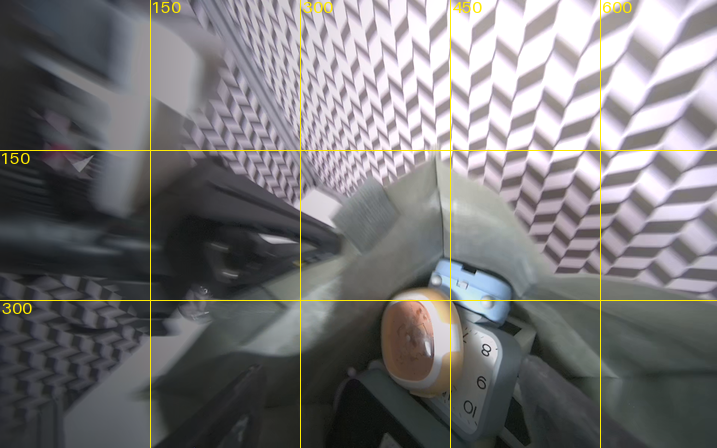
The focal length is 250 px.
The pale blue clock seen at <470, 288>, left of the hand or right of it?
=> Right
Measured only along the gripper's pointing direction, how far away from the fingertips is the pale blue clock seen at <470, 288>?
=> About 9.4 cm
